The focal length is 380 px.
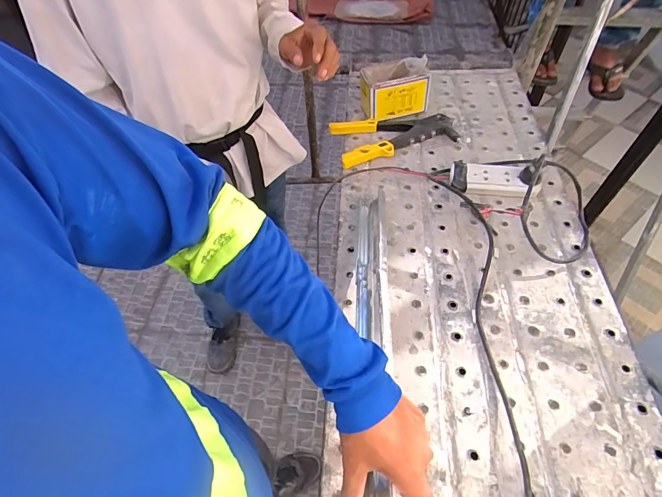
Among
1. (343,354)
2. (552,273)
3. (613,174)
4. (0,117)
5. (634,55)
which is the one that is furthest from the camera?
(613,174)

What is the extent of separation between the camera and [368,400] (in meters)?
0.329

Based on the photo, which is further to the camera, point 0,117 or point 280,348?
point 280,348

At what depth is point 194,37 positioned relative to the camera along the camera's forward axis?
615 millimetres

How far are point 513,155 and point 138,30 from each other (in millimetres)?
707

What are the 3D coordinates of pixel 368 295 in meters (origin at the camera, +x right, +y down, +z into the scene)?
(0.056, 0.072, 0.568)

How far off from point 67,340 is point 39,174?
0.087 meters

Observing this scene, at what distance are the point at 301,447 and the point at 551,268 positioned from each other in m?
1.016

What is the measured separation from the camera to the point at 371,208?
2.268ft

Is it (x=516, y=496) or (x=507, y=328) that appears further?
(x=507, y=328)

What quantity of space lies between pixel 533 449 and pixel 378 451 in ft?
0.807

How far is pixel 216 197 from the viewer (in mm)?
332

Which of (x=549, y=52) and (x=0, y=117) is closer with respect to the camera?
(x=0, y=117)

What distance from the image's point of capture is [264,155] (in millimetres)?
875

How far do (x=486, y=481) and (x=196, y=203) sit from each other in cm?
43.5

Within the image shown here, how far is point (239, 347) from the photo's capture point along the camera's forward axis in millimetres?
1486

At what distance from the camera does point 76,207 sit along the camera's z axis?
0.226m

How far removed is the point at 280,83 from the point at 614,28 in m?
1.958

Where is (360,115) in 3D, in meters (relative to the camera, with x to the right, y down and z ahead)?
(0.067, -0.304, 0.862)

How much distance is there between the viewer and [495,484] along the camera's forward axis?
42.7 centimetres

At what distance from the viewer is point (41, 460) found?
159mm

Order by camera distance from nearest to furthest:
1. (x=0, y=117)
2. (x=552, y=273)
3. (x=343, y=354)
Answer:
1. (x=0, y=117)
2. (x=343, y=354)
3. (x=552, y=273)

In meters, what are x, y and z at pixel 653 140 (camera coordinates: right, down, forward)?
(1.153, -0.388, 1.345)
